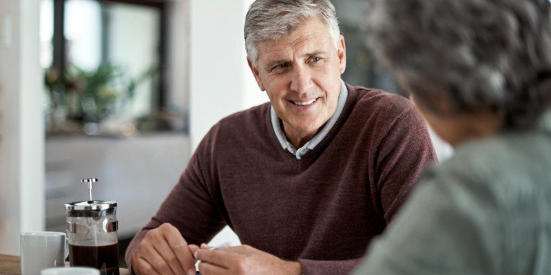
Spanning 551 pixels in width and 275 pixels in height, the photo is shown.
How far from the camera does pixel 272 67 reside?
1.68 m

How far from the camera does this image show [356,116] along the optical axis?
5.54 ft

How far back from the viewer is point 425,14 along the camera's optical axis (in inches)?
29.4

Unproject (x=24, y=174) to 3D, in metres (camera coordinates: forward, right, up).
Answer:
(3.25, -1.23, -0.18)

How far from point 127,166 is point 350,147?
347cm

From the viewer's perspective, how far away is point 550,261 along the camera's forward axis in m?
0.69

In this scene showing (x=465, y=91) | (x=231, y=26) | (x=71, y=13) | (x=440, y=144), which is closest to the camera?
(x=465, y=91)

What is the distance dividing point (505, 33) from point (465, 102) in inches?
3.5

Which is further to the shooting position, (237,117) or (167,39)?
(167,39)

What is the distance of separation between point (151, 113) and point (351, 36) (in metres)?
2.08

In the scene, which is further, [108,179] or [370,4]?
[108,179]

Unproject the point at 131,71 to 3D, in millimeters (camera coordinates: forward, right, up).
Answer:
(6367, -1384, 631)

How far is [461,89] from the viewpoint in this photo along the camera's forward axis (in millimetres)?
753

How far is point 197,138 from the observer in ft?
9.90

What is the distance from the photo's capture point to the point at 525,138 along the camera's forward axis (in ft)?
2.43

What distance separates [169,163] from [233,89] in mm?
2632

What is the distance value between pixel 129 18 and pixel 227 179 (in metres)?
4.93

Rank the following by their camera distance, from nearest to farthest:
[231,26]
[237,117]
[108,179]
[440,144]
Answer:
[237,117]
[231,26]
[440,144]
[108,179]

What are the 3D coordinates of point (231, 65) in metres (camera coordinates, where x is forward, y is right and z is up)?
(2.89, -0.19, 0.31)

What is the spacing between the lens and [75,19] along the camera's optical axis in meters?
5.80

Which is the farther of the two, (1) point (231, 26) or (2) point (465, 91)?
(1) point (231, 26)

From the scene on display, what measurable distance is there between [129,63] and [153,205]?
1782 millimetres

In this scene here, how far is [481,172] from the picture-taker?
2.23 ft
